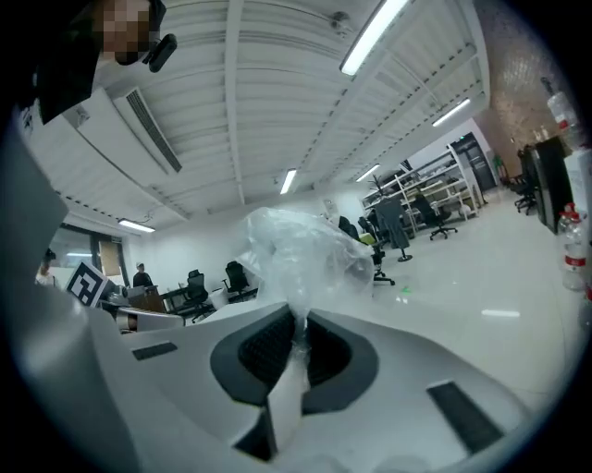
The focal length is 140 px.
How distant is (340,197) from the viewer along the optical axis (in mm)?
4896

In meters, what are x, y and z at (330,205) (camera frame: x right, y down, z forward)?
(1.112, -1.009, 4.655)

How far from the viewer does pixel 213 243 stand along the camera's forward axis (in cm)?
368.6

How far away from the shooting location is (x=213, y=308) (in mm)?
3115

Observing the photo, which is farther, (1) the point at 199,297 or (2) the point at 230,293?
(2) the point at 230,293

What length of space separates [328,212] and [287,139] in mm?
2799

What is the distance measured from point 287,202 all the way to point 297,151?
1.949 m

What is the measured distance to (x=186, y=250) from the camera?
3.398 metres

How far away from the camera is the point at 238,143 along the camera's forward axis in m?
1.954

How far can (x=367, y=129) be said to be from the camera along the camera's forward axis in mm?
2472

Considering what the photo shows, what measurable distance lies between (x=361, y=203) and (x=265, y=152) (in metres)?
3.981

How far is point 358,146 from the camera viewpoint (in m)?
3.095

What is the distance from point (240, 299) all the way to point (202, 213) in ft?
9.169

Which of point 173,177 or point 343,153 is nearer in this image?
point 173,177

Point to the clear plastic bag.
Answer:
[301, 250]

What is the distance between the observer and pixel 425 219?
243.6 centimetres

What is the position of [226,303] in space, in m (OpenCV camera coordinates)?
(-1.831, 1.747, 3.098)

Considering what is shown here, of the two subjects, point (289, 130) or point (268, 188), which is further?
point (268, 188)
